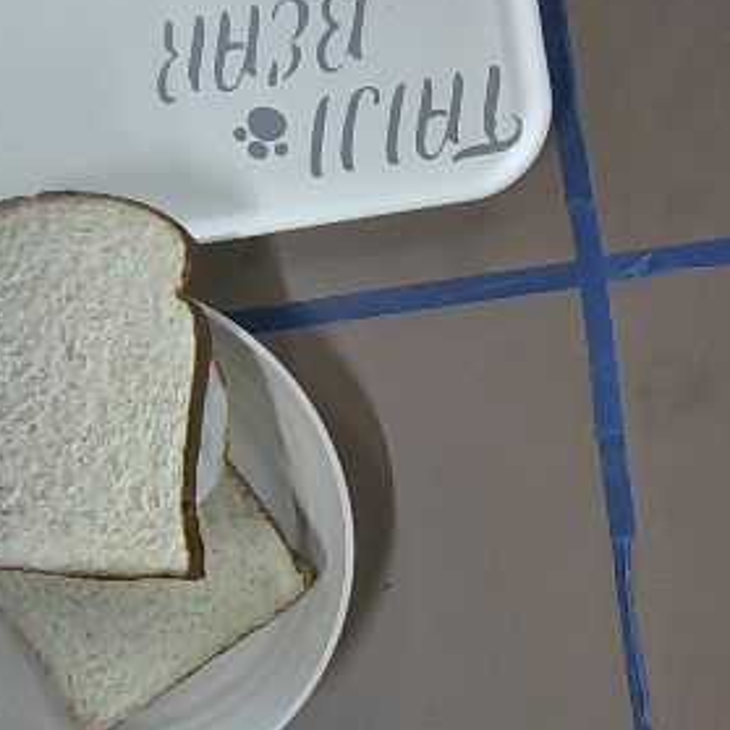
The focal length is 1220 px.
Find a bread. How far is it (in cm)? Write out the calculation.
Position in the image: (56, 406)
Opposite edges: (50, 570), (60, 193)
Apparent size = √((60 − 50)² + (570 − 193)²) = 377 px
Physical size ≈ 13.3 cm
Depth = focal length × physical size / apparent size = 1220 × 13.3 / 377 = 43.0 cm
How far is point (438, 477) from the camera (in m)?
0.469
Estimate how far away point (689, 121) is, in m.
0.447
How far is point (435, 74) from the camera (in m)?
0.451
